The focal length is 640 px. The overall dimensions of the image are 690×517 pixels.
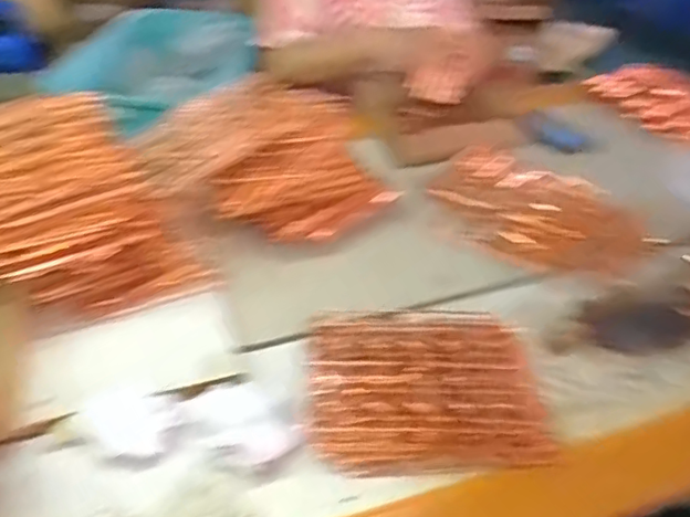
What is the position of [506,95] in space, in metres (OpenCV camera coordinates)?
(0.297, -0.299, 1.173)

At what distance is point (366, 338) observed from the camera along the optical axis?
2.330ft

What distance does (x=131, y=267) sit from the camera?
2.545 feet

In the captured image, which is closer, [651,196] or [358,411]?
[358,411]

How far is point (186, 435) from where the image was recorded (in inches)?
24.84

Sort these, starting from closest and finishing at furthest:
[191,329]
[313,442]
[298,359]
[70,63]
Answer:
[313,442], [298,359], [191,329], [70,63]

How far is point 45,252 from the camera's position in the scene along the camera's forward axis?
2.359ft

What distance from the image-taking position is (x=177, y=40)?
197.8cm

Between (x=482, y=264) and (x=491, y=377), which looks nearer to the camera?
(x=491, y=377)

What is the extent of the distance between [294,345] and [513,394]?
23.3cm

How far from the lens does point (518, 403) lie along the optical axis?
0.64 m

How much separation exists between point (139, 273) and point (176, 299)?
58 mm

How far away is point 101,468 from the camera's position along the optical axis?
1.967 feet

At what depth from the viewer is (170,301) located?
779mm

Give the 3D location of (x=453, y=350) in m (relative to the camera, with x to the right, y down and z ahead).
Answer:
(0.116, 0.099, 0.689)

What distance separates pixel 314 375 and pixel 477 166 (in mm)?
436

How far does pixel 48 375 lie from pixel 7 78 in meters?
1.62

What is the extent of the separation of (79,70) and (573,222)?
5.734 ft

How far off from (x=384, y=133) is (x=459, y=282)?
29.1 cm

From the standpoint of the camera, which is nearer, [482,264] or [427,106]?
[482,264]

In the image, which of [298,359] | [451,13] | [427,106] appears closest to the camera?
[298,359]

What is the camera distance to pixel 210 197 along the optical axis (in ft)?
2.72

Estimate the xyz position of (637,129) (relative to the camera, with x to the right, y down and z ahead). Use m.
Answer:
(0.489, -0.216, 1.081)
